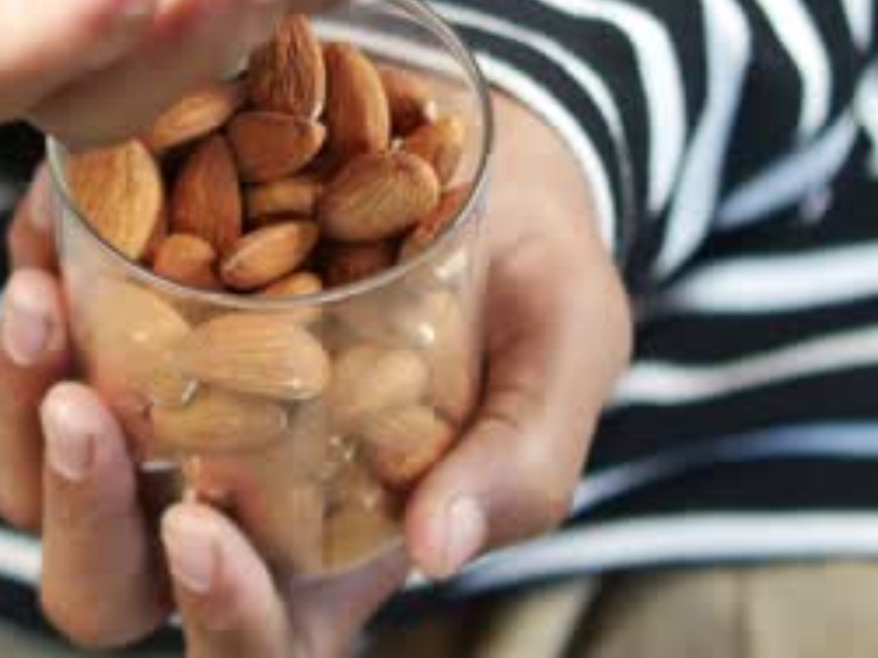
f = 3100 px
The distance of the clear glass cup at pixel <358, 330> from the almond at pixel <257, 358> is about 1.8 cm.
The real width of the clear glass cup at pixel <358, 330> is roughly 7.4 cm.
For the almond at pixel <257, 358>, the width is 1.2 cm.
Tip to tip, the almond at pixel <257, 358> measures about 2.4 cm.
